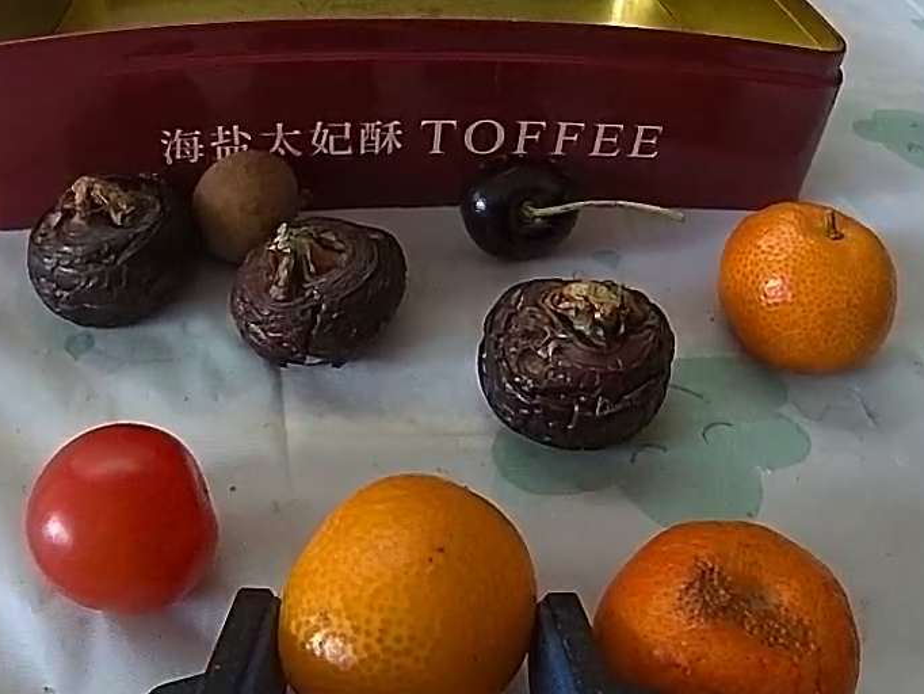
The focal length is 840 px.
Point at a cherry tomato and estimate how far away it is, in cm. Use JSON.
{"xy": [117, 522], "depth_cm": 11.9}
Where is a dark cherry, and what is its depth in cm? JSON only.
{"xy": [516, 203], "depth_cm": 18.0}
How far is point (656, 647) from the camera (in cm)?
10.6
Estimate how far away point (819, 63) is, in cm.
18.2
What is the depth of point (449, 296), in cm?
18.5
